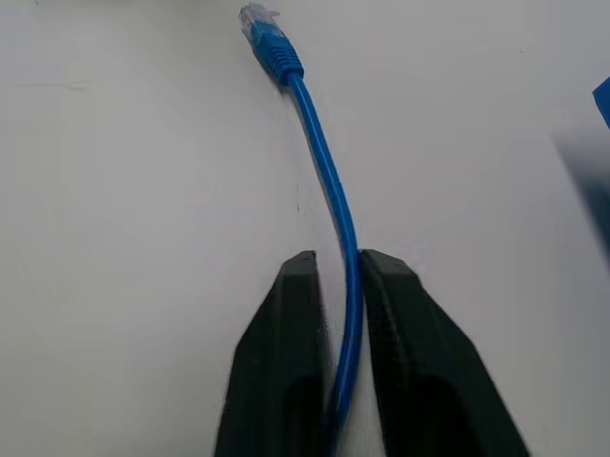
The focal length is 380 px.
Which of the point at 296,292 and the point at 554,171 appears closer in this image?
the point at 296,292

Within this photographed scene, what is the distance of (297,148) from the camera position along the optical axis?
132mm

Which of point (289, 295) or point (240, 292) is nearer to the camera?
point (289, 295)

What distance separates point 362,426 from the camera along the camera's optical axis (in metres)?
0.083

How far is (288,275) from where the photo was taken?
0.077m

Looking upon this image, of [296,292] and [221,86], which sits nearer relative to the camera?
[296,292]

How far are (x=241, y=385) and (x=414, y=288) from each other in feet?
0.122

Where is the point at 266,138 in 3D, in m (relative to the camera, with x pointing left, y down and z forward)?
(0.012, -0.032, 0.133)

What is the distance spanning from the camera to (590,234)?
140 mm

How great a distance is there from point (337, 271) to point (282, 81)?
2.98 inches

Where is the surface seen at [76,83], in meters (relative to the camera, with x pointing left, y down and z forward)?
(0.084, -0.055, 0.139)

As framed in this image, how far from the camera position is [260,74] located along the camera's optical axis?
14.8 centimetres

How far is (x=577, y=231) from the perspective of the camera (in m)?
0.139

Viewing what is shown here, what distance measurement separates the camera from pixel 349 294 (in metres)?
0.091

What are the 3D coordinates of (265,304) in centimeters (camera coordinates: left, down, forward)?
(0.7, 1.5, 7.5)

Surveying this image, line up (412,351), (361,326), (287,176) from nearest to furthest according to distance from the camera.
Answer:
1. (412,351)
2. (361,326)
3. (287,176)

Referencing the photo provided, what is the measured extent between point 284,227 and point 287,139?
0.036 meters

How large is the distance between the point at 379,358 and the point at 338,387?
0.013 m

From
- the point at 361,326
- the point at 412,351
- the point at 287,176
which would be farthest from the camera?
the point at 287,176

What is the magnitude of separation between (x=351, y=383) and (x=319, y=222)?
1.99 inches

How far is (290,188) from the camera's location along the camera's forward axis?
0.403 ft

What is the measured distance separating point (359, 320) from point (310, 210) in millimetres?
44

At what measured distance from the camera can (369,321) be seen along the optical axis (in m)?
0.080
